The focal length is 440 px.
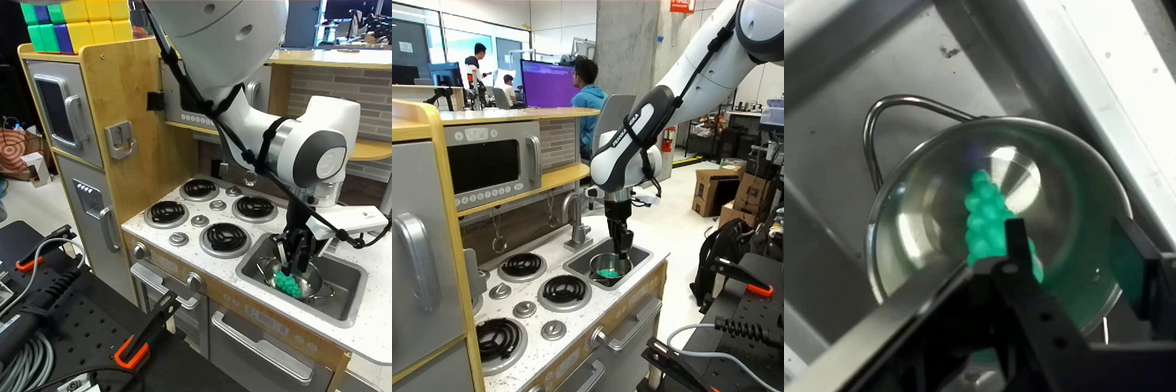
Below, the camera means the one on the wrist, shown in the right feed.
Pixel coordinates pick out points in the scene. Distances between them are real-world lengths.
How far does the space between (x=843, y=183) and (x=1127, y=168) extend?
0.492ft

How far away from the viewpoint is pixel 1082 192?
0.20 meters

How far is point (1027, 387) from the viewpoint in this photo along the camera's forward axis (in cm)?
8.5

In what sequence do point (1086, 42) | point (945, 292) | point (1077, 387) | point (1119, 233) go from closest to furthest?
point (1077, 387) < point (945, 292) < point (1119, 233) < point (1086, 42)

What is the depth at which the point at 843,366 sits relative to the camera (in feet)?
0.29

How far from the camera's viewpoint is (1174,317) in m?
0.10

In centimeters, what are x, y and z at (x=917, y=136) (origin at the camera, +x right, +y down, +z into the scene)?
(-3.4, -3.2, 24.2)

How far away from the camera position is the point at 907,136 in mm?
241

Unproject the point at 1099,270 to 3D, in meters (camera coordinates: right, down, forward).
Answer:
(0.059, 0.036, 0.213)

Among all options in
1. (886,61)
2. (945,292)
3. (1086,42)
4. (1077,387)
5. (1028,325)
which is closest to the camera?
(1077,387)

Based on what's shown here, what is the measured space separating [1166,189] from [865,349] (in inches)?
6.34

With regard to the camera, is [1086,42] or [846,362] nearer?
[846,362]

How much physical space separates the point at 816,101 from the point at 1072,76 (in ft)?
0.44

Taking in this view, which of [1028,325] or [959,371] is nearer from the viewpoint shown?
[1028,325]

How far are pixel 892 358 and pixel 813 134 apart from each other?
0.573 feet

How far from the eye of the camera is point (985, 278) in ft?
0.42

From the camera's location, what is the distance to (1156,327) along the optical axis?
0.13 metres

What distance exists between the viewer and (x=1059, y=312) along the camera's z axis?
9.8 cm

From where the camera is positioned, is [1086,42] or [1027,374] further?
[1086,42]

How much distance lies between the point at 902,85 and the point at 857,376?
6.91 inches

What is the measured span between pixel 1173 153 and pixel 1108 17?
0.230 feet

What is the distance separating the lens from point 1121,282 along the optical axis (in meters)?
0.16

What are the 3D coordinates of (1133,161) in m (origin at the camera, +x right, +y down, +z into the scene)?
(0.070, -0.016, 0.198)
